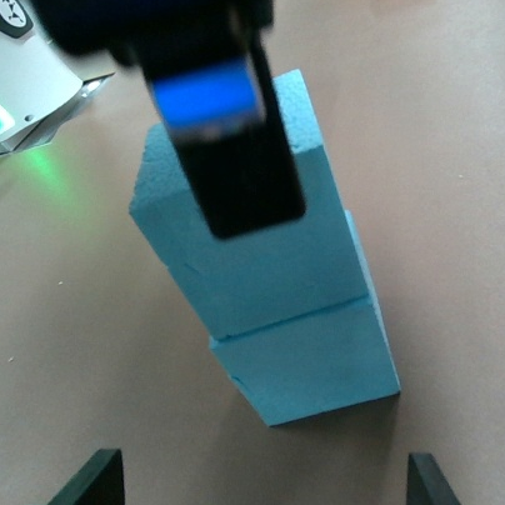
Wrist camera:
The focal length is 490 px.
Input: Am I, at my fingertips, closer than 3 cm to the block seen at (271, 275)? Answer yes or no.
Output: No.
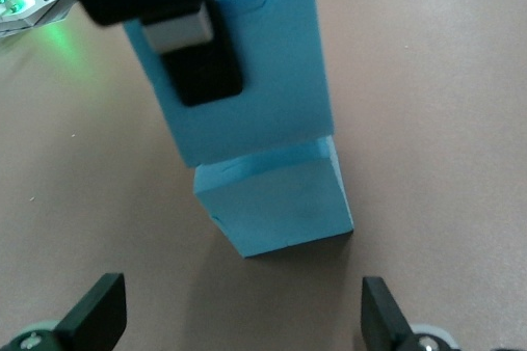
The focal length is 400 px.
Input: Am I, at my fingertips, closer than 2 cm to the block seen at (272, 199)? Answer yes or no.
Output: No.
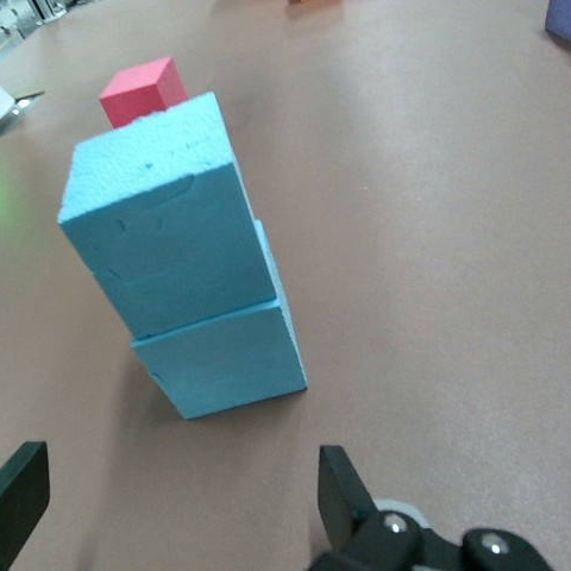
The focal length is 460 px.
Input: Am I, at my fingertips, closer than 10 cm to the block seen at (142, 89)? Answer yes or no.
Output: No.
